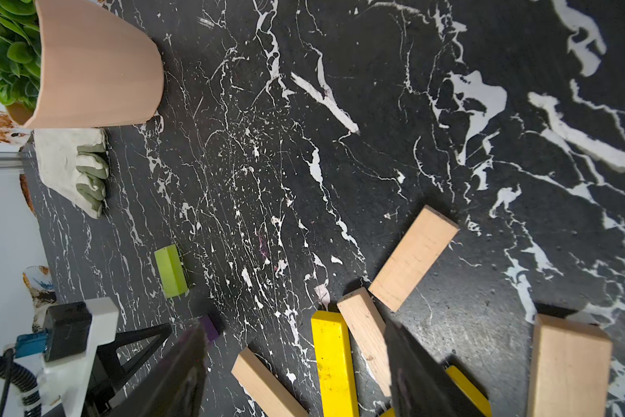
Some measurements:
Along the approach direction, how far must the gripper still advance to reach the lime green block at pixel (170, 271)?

Looking down the gripper's axis, the fingertips are behind the lime green block at pixel (170, 271) by 19.3 centimetres.

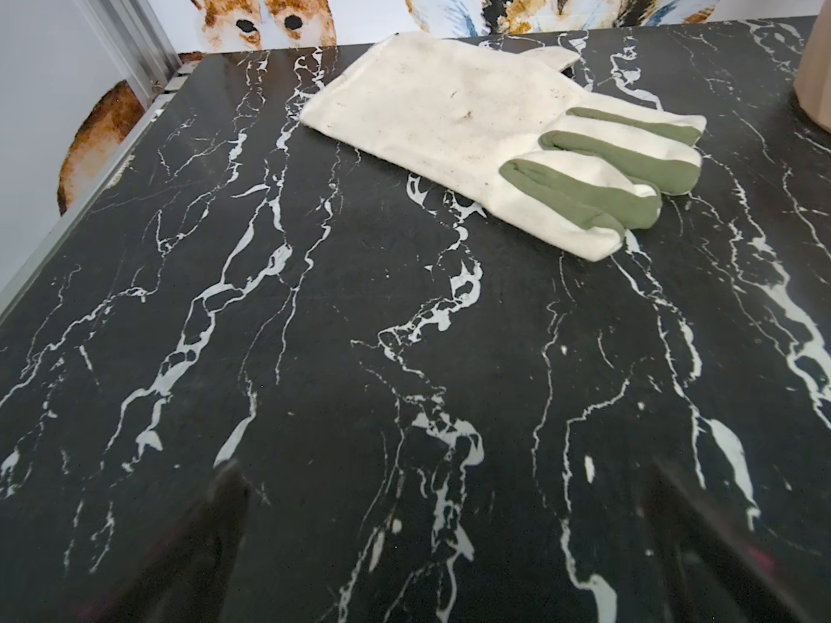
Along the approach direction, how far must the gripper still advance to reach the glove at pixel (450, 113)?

Looking down the gripper's axis, the fingertips are behind the glove at pixel (450, 113) by 24.2 centimetres.

